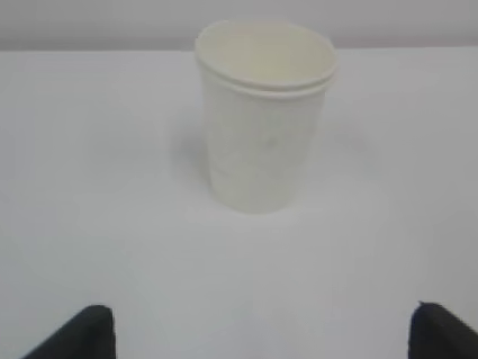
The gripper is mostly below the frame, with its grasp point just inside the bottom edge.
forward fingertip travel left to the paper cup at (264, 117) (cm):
16.6
